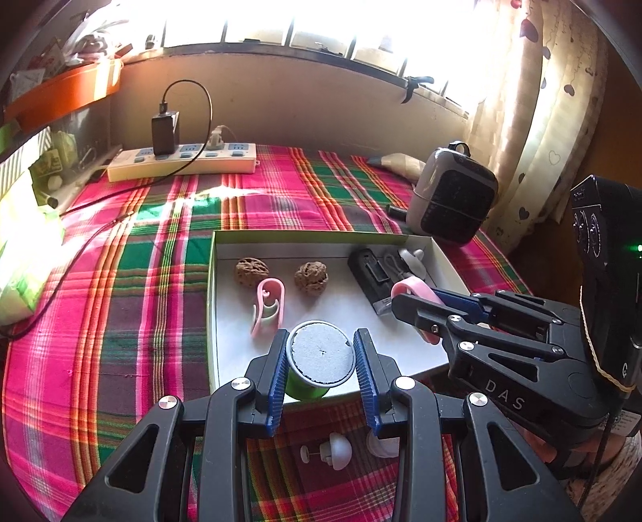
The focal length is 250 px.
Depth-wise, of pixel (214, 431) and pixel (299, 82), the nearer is pixel (214, 431).
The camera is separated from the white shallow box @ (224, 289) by 19.9 cm.
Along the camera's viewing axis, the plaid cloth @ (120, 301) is 16.3 cm out.
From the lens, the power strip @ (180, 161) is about 29.7 cm away.
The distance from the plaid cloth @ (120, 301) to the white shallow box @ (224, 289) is 10.1 cm.
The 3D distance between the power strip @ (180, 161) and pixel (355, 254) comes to 28.9 cm.
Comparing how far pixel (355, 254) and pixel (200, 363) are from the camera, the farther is pixel (355, 254).
